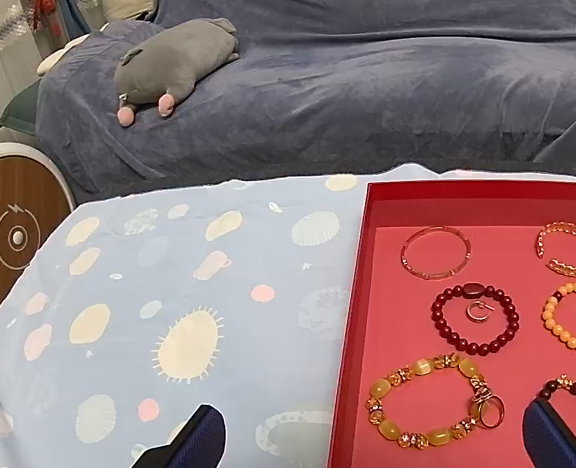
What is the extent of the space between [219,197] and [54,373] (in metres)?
0.268

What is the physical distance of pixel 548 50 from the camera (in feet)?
2.689

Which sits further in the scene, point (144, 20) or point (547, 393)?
point (144, 20)

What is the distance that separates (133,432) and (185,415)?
0.047 m

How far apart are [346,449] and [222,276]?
0.662ft

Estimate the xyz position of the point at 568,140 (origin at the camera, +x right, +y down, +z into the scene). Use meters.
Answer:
(0.582, -0.226, 0.673)

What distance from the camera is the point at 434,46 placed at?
888 mm

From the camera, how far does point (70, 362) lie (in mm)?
323

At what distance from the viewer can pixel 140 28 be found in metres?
1.281

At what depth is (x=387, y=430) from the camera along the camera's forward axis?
20.3cm

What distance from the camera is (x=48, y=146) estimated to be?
1.038m

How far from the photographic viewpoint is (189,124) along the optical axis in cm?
94.1

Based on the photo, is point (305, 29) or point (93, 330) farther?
point (305, 29)

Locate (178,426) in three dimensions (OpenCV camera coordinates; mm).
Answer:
(-83, 130, 246)

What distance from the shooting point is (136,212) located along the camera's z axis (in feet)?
1.630

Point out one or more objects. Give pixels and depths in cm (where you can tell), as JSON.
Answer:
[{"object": "yellow stone bracelet", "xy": [431, 408]}, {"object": "gold cuff", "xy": [566, 254], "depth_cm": 26.6}, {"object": "dark red bead bracelet", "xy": [474, 316]}, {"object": "thin bangle", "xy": [435, 251]}]

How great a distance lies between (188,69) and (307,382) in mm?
957

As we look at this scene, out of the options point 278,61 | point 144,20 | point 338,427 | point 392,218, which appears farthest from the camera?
point 144,20
